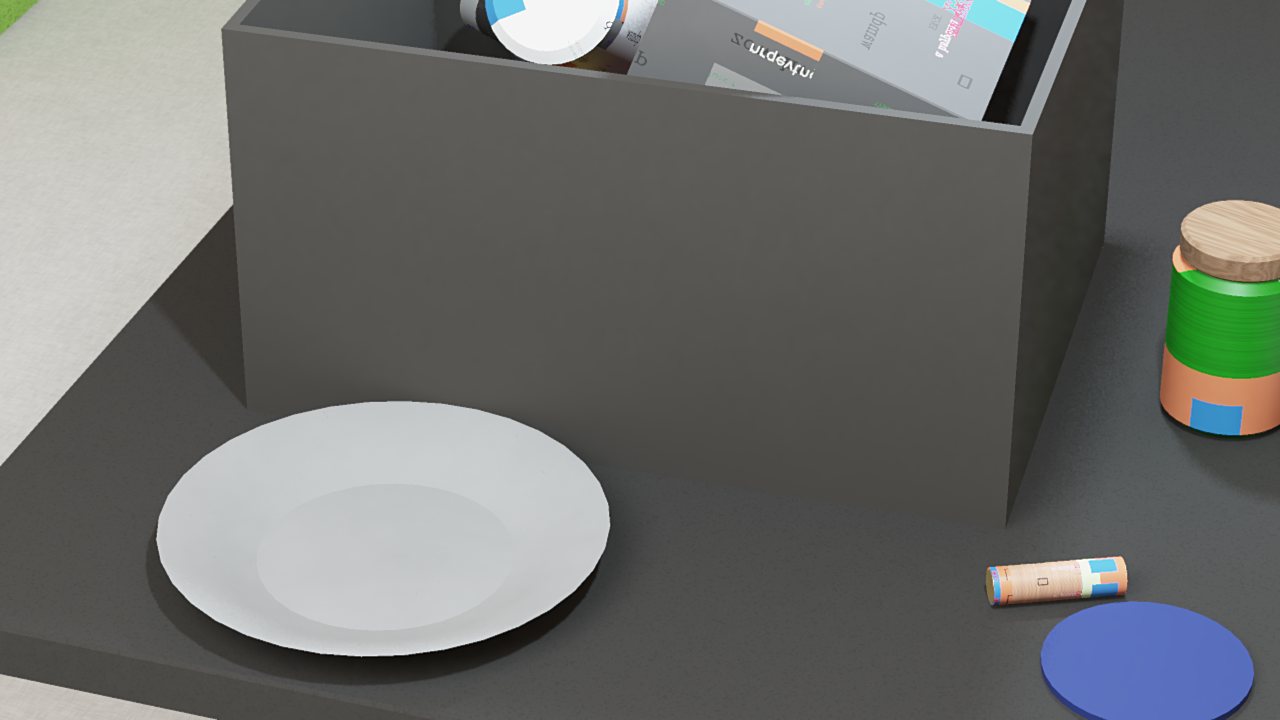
Q: Of the two, the jar at column 1225, row 321 and the surface at column 229, row 198, which one is farther back?
A: surface at column 229, row 198
Q: What is the distance between the camera and the plate at column 383, row 528 in m? Round it. Number only.
A: 1.7
Q: The battery at column 1056, row 581 is how far from the camera in m? Round it. Number only.
A: 1.6
Q: camera to the coaster at column 1146, row 664 distance pls
In m, please. Round it. Number only.
A: 1.6
Q: How much is the distance from the jar at column 1225, row 321 to the coaster at column 1146, row 664 in m? Round it. Number only.
A: 0.2
Q: Depth of the surface at column 394, row 105 from the viewer in m? Round it. Number only.
A: 1.7
Q: Give the depth of the surface at column 1274, row 287 relative to the camera. In m, please. Round it. Number only.
A: 1.7
